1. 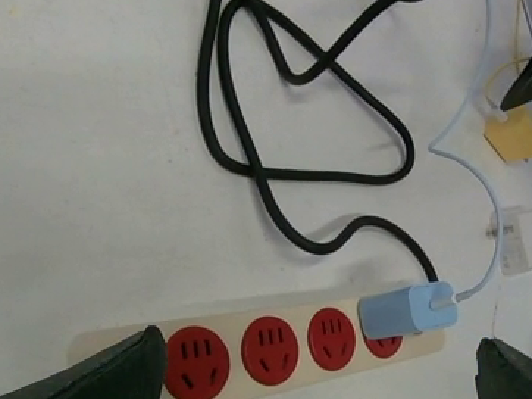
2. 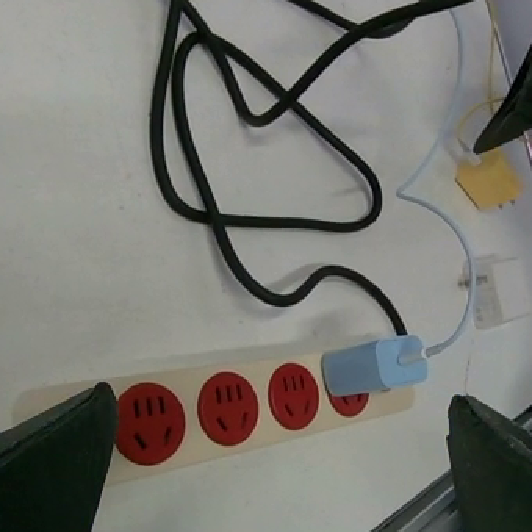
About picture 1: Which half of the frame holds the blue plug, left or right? Right
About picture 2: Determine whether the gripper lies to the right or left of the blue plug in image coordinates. Left
